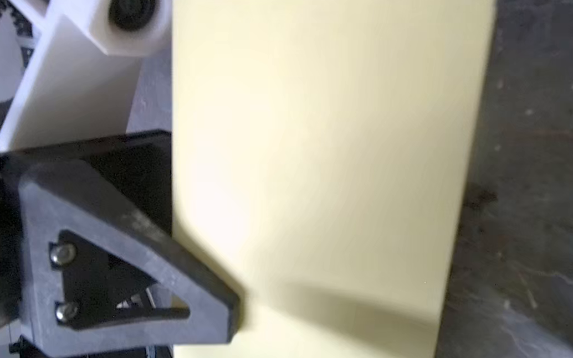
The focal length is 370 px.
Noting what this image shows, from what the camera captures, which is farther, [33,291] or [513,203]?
[33,291]

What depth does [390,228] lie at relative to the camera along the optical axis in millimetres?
86

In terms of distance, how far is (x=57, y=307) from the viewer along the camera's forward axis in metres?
0.13

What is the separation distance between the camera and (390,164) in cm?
8.2

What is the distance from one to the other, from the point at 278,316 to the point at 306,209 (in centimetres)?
3.3

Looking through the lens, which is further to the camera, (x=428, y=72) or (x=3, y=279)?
(x=3, y=279)

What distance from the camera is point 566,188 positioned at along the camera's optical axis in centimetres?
9.5

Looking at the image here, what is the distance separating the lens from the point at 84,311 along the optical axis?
0.14 m

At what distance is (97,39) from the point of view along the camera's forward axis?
12.5cm

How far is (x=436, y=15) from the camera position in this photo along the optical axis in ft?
0.24

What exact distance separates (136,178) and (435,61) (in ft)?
0.43

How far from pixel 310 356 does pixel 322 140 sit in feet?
0.19

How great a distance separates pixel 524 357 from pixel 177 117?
12.1cm

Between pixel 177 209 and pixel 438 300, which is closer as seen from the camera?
pixel 438 300

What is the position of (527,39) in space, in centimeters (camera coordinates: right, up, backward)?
(6.7, 3.6, -10.0)

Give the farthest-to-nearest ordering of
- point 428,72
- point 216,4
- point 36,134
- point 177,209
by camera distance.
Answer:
point 36,134 > point 177,209 > point 216,4 > point 428,72

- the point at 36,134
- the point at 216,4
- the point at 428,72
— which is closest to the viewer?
the point at 428,72

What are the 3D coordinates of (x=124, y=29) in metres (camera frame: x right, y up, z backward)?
(-0.055, 0.048, -0.130)

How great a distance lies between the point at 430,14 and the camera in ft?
0.24

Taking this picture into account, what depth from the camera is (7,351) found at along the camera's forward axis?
1.277ft

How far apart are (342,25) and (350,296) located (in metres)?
0.06

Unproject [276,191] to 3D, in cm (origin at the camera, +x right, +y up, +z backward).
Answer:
(-0.3, -0.3, -9.9)
